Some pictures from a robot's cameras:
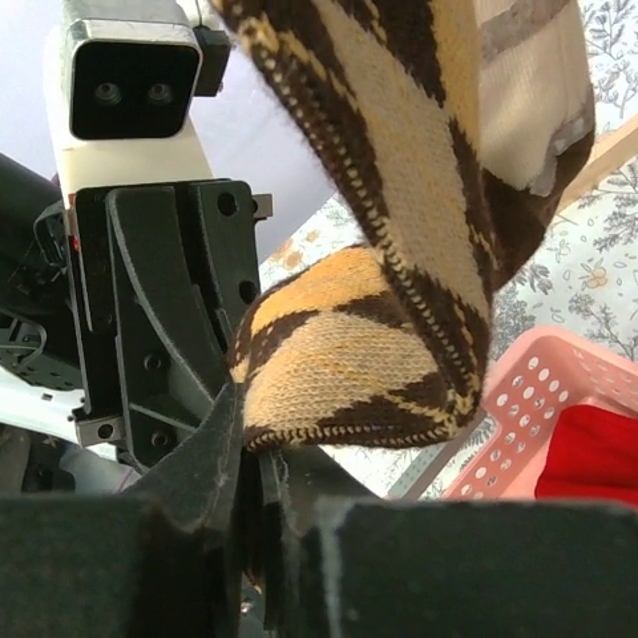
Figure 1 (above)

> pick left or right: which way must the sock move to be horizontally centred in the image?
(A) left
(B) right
A
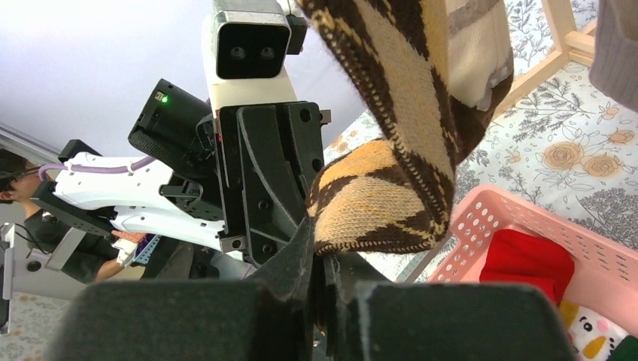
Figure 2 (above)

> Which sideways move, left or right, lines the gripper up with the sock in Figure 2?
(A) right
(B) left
A
